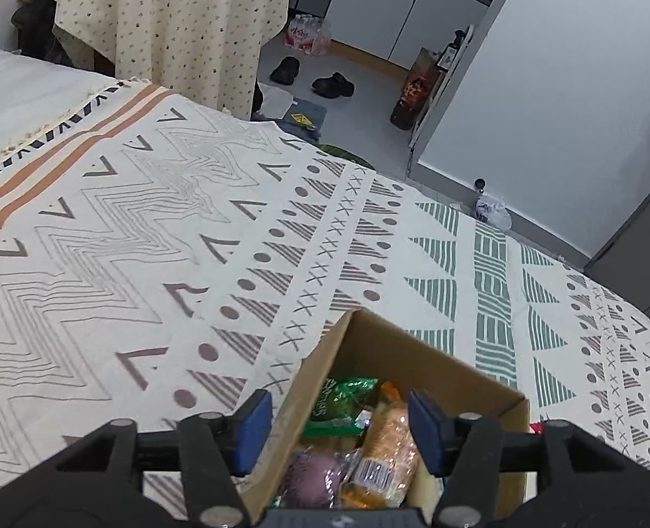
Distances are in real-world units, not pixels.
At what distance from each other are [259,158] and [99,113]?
0.879 ft

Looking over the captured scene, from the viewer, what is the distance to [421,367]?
0.282m

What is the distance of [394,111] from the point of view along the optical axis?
1851mm

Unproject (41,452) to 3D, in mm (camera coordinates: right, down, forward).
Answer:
(-205, 128, 214)

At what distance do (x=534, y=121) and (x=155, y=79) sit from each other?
4.100 ft

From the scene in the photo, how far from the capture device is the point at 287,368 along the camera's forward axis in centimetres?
33.7

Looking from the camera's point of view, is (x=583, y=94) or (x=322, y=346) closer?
(x=322, y=346)

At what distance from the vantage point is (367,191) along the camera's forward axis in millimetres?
568

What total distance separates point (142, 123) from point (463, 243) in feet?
1.643

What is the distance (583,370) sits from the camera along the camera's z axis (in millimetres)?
447

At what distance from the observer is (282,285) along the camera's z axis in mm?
408

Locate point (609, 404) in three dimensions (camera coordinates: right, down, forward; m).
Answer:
(0.384, 0.182, 0.425)

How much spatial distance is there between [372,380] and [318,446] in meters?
0.063

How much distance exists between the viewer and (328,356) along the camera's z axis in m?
0.241

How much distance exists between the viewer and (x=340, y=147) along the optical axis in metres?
1.566

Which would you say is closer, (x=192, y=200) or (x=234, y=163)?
(x=192, y=200)

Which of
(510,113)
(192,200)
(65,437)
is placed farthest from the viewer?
(510,113)

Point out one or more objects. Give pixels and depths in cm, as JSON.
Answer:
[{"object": "barcode", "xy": [376, 475], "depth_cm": 23.5}, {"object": "patterned bedspread", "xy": [128, 242], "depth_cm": 38.0}, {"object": "green packet", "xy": [341, 400], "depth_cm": 27.3}]
